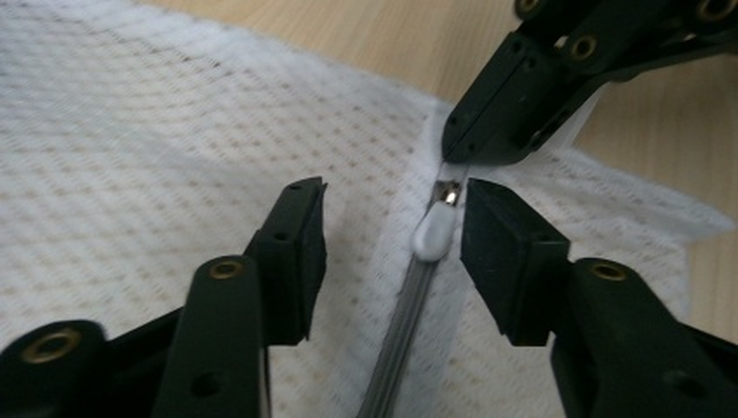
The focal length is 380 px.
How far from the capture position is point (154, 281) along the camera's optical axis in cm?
11.1

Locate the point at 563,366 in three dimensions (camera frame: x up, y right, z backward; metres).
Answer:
(-0.028, 0.034, -0.066)

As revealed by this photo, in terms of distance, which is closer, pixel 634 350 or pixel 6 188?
pixel 634 350

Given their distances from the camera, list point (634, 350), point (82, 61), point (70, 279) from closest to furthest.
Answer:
point (634, 350) < point (70, 279) < point (82, 61)

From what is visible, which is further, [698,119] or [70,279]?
[698,119]

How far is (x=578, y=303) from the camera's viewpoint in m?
0.06

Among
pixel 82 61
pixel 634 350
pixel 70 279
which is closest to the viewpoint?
pixel 634 350

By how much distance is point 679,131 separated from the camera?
0.14m

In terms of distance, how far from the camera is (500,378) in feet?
0.35

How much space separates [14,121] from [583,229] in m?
0.19

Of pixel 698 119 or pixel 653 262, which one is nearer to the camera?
pixel 653 262

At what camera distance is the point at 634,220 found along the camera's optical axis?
4.76 inches

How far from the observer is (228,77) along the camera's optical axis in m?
0.13

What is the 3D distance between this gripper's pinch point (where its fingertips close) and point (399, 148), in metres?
0.03

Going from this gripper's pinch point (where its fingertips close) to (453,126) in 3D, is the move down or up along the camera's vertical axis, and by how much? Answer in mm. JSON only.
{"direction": "up", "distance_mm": 27}

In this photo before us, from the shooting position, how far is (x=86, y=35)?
14.1 cm

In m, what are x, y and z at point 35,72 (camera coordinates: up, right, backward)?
(0.049, -0.119, -0.134)

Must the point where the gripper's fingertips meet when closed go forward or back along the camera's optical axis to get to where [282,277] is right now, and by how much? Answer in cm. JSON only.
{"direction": "back", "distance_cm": 3.9}

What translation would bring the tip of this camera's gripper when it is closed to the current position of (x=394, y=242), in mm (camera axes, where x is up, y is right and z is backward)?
(-9, -2, -7)

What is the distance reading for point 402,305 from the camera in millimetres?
111

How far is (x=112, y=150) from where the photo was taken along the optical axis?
0.405ft

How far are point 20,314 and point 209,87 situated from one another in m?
0.09

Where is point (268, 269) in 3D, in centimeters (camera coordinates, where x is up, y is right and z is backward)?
(-1.1, -1.9, -7.2)

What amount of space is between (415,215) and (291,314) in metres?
0.06

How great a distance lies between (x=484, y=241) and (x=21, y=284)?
13.0cm

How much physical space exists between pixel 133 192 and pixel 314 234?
0.235 feet

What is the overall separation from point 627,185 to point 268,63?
129 mm
